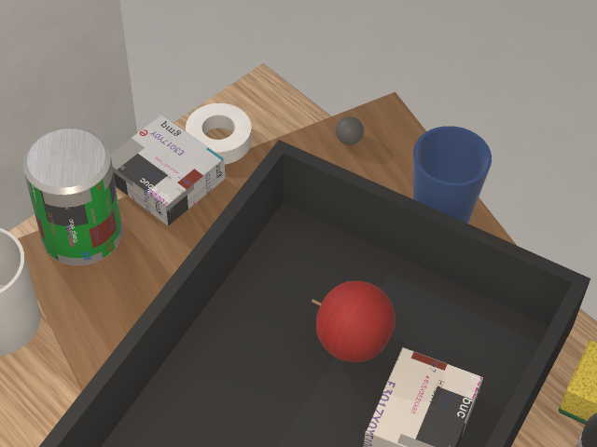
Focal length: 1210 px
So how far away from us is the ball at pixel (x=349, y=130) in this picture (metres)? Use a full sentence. The distance between the lens and the ball at pixel (x=349, y=130) is 1.168 metres.
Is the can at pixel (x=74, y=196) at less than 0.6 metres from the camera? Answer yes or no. No.
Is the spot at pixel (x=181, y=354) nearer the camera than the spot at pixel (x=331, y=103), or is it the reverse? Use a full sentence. Between the spot at pixel (x=181, y=354) and the spot at pixel (x=331, y=103), the lens is nearest to the spot at pixel (x=181, y=354).
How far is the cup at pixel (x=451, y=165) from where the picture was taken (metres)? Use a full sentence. The cup at pixel (x=451, y=165) lies at roughly 1.091 metres from the camera.
